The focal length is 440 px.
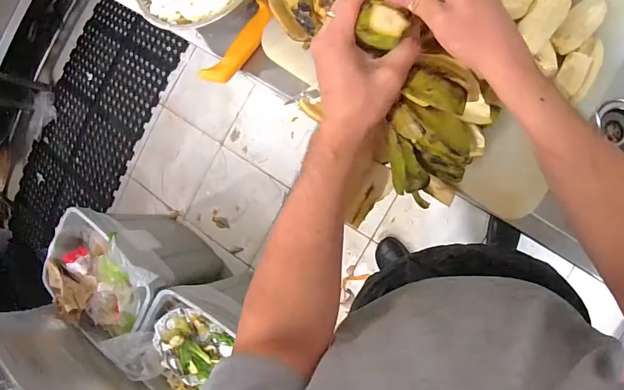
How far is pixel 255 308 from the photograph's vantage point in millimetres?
378

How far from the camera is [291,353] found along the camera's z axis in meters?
0.365

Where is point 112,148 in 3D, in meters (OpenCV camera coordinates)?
(-0.772, -0.169, 1.561)

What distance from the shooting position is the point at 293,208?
1.262ft

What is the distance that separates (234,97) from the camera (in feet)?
4.738

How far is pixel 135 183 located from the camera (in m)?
1.530

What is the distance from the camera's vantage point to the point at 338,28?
336 millimetres

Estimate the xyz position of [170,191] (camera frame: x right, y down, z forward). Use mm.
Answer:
(-500, -7, 1492)

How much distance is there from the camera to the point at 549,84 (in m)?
0.289

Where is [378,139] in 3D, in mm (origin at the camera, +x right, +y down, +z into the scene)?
(71, -59, 463)

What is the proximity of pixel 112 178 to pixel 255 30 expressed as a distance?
1.243 meters

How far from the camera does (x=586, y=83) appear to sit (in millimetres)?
397

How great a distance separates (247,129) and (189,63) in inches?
13.14

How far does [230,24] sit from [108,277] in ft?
2.532

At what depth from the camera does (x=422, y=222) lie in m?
1.269
